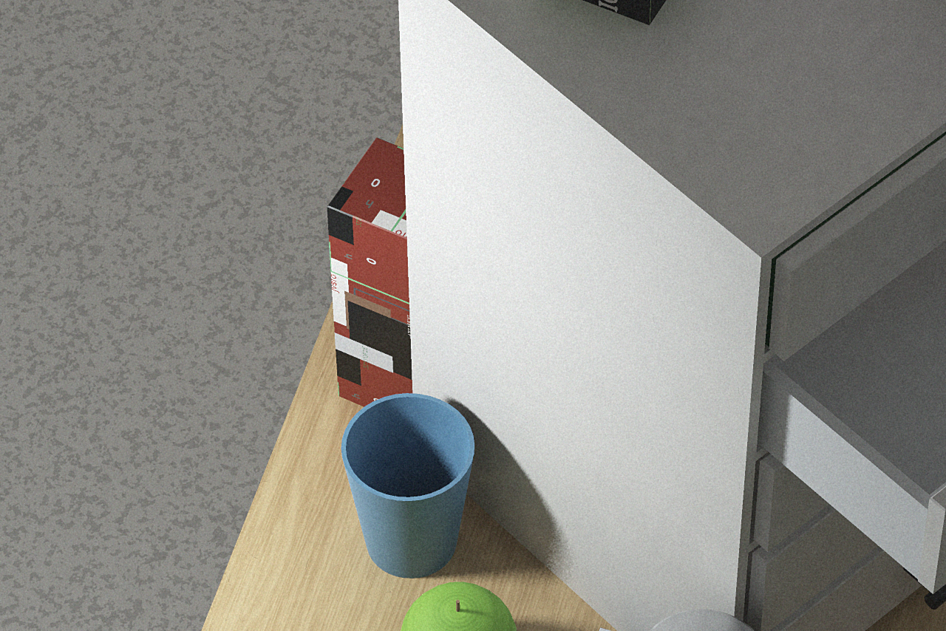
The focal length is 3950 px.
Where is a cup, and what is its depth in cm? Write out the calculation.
Location: (409, 480)
Opposite edges: (384, 570), (418, 394)
Span in pixels = sqrt((418 - 384)^2 + (570 - 394)^2) = 179 px
Actual span ≈ 12.3 cm
Depth = focal length * actual span / span in pixels = 3950 * 12.3 / 179 = 271.4 cm
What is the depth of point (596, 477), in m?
2.46
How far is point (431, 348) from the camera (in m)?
2.55
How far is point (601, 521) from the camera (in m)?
2.50
